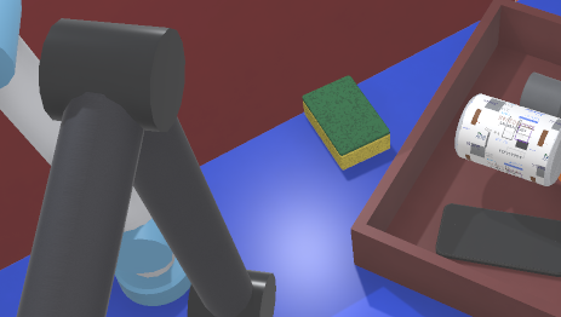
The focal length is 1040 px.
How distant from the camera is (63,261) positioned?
567 millimetres

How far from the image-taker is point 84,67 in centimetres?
59.2

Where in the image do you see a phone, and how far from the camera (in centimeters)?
[504, 240], 114.7 centimeters

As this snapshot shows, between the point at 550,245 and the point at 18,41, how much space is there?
1.997ft

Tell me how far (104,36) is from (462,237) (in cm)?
65.3

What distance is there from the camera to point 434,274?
1082 mm

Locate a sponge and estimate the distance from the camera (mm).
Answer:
(347, 122), 1238 mm

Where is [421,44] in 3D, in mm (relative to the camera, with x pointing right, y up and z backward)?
(255, 208, -1885)

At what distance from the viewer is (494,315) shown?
1.080 metres

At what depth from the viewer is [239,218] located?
3.994ft

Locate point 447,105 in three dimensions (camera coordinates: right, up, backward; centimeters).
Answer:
(19.7, 6.2, -122.0)

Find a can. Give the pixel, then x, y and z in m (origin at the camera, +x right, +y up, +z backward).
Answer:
[514,139], at (0.247, 0.020, -1.094)

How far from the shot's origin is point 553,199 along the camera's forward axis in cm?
118.1

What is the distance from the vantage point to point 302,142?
1273 millimetres

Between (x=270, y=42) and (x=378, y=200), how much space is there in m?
0.610

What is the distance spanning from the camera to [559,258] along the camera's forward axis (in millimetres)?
1126
